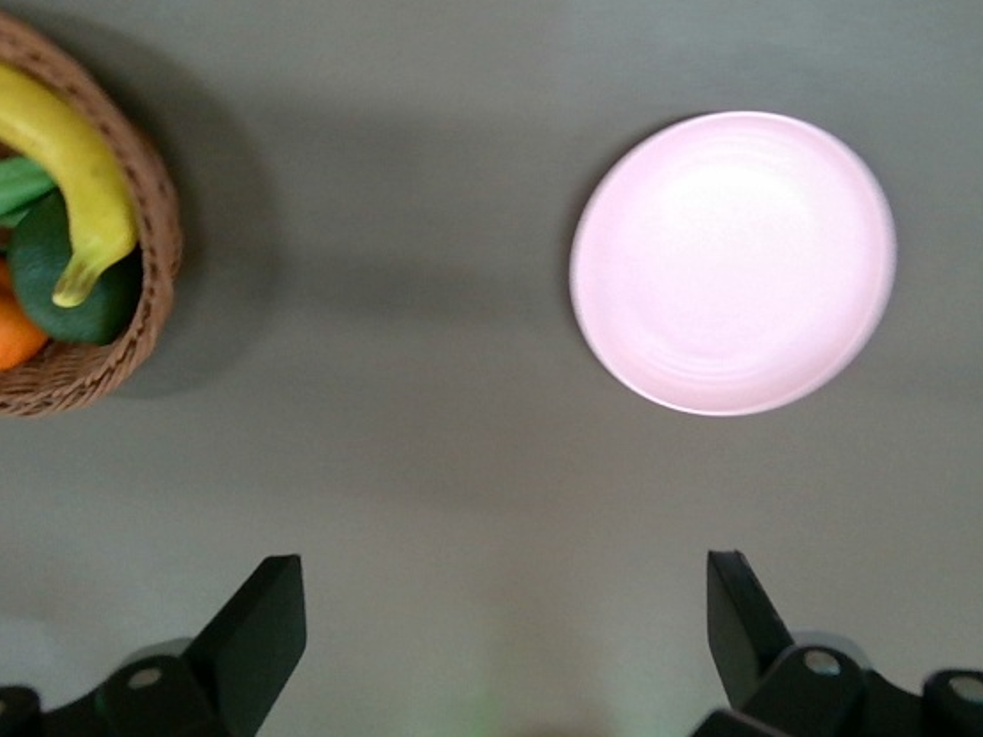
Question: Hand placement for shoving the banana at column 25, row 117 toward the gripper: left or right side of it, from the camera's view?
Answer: Left.

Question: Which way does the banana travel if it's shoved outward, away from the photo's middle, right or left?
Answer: Left.

